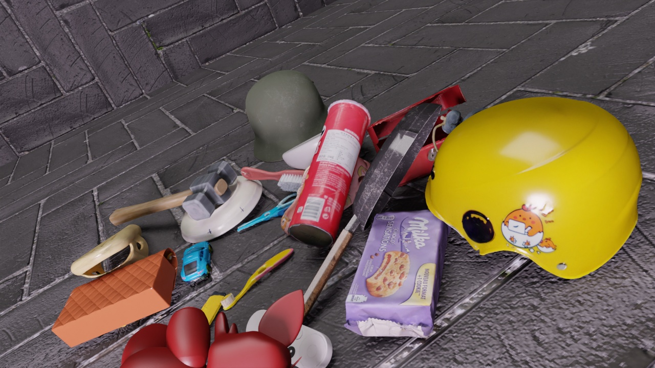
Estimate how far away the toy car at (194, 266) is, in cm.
78.1
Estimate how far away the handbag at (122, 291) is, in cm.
73.8
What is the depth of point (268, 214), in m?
0.83
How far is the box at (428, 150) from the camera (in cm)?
80.1
